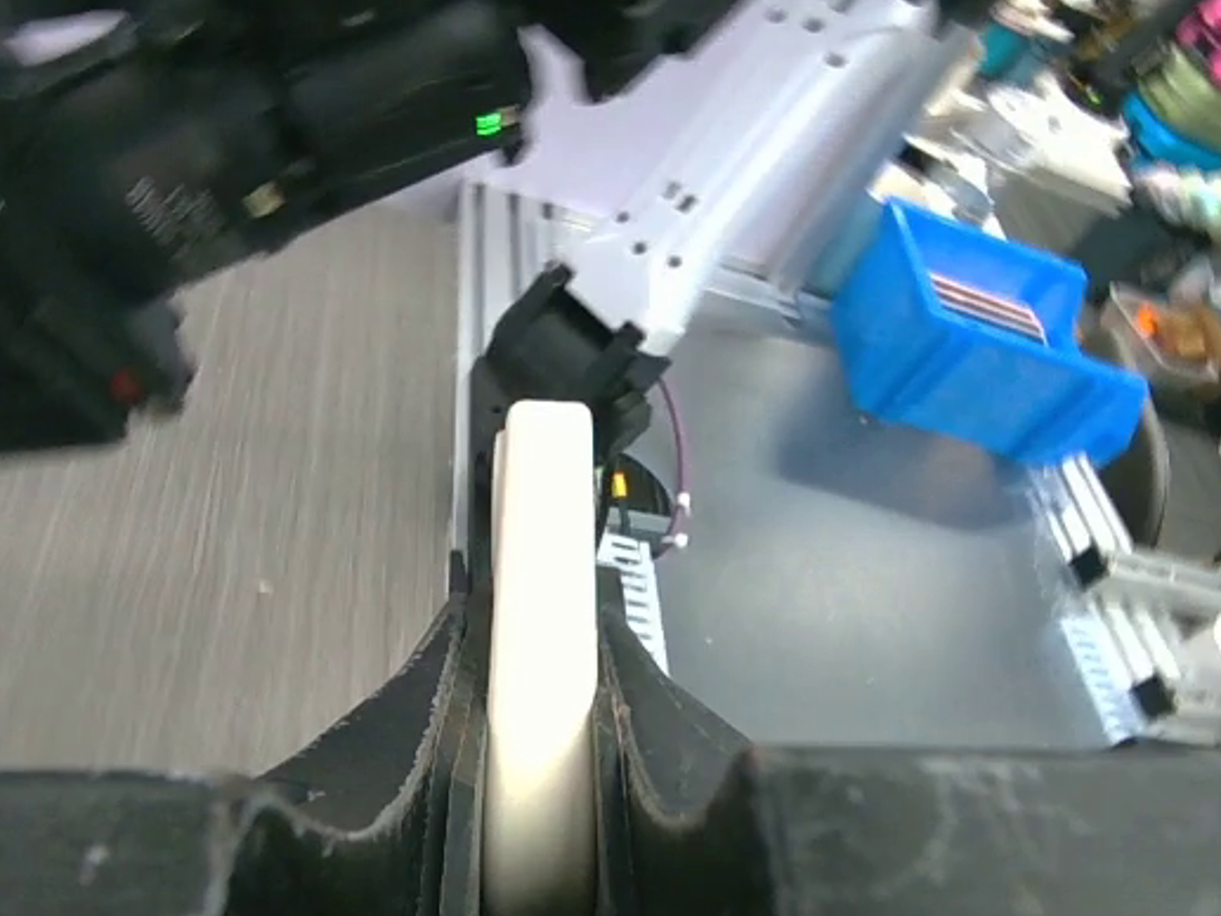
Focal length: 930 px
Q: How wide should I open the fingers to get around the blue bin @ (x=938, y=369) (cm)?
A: Just about 24.9 cm.
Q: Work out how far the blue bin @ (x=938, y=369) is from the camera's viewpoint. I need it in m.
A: 0.702 m, roughly.
